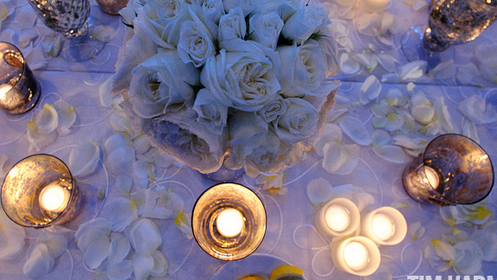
Operator: Estimate how far pixel [193, 27] lies from the glass candle holder at [449, 172] in the physical scene. (Unit: centimetres) Roughly is fine.
Robot: 40cm
Operator: Estimate how far pixel [364, 148] lies from the silver votive cup at [40, 193] in the physical scene. (Unit: centimetres) Roughly is fine.
Robot: 42cm
Operator: Estimate how far pixel [399, 116] lies from pixel [396, 9] in the physical scene. (Unit: centimetres) Roughly is fine.
Robot: 19cm
Operator: what depth is the glass candle holder at [449, 172] at
(Unit: centimetres) Roughly is fine.
Robot: 51cm
Operator: Which is closer to where the photo was taken from, pixel [364, 148] or pixel [396, 9]?
Robot: pixel [364, 148]
Operator: please estimate depth for the silver votive cup at [40, 193]
(Unit: centimetres) Roughly is fine.
Robot: 51cm
